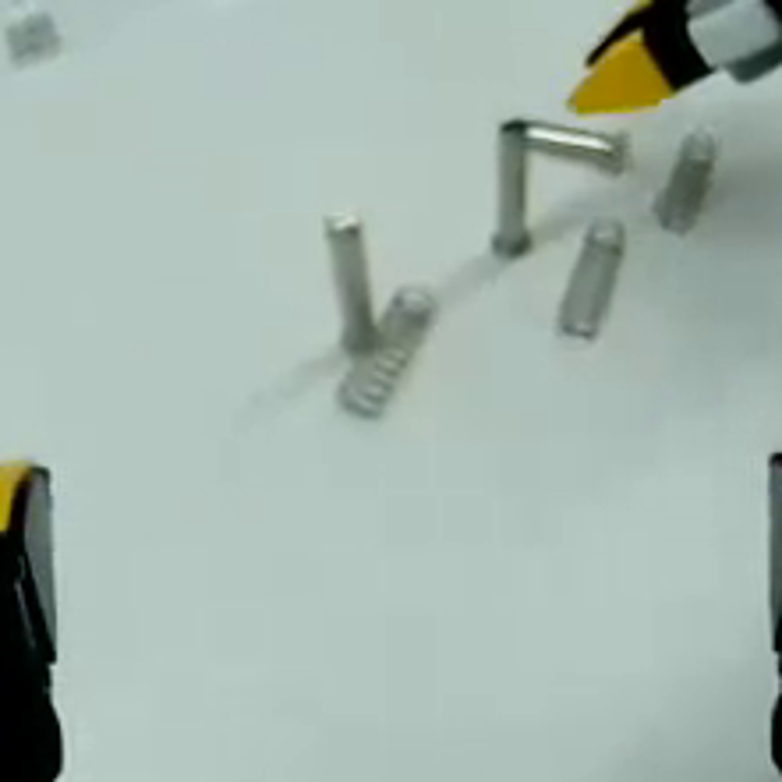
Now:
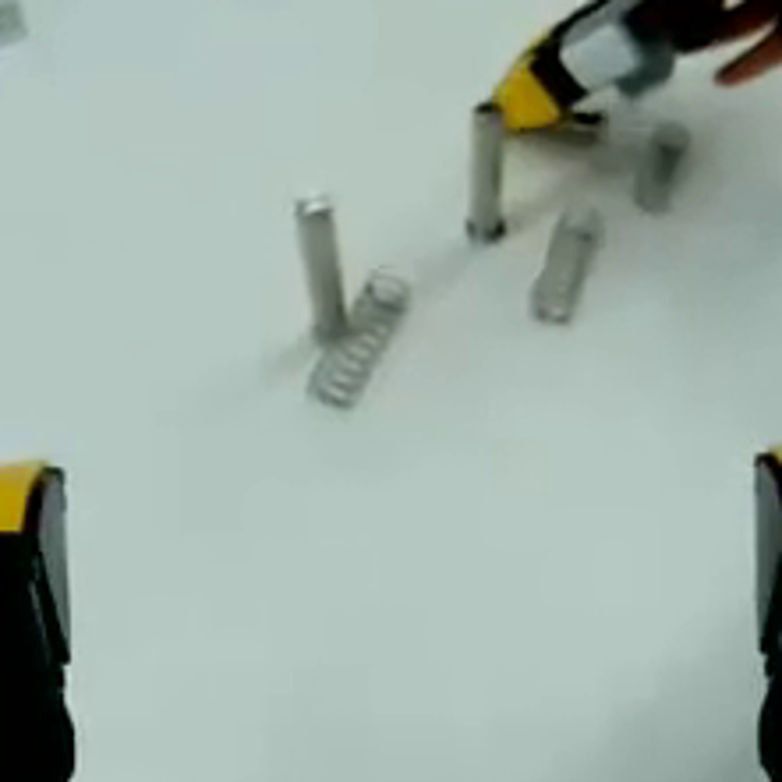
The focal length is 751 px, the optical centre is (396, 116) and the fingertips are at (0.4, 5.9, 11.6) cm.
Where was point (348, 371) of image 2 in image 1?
[377, 383]
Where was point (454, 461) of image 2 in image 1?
[478, 471]
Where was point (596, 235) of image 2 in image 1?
[622, 249]
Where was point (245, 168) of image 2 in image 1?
[271, 183]
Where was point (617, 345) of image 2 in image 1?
[640, 357]
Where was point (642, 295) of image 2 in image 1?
[665, 308]
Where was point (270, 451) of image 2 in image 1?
[294, 465]
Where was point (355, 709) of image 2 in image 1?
[374, 712]
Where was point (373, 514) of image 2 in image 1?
[397, 523]
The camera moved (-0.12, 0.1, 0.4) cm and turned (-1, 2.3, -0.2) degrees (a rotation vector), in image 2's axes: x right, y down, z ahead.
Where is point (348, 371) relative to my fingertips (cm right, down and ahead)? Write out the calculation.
In image 1: (377, 383)
Lens distortion: small
Without the rotation = (377, 383) rotated by (1, -2.3, 0.2) degrees = (346, 369)
Disparity in x = 346 - 348 = -2 px, too small to triangulate
Depth by eye ≈ 24.0 cm
Right of the camera ≈ -1.6 cm
Down from the camera ≈ 8.5 cm
Offset = (right, down, depth) - fingertips = (-1.6, 8.5, 24.0) - (0.4, 5.9, 11.6) = (-2.0, 2.6, 12.4) cm
Is that point where the fingertips would close? no
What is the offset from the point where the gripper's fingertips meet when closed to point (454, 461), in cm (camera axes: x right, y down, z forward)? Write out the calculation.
In image 1: (478, 471)
Lens distortion: too large to triangulate
Depth by eye ≈ 21.1 cm
Right of the camera ≈ 1.8 cm
Down from the camera ≈ 10.5 cm
Offset = (right, down, depth) - fingertips = (1.8, 10.5, 21.1) - (0.4, 5.9, 11.6) = (1.4, 4.6, 9.5) cm
Is that point where the fingertips would close? no
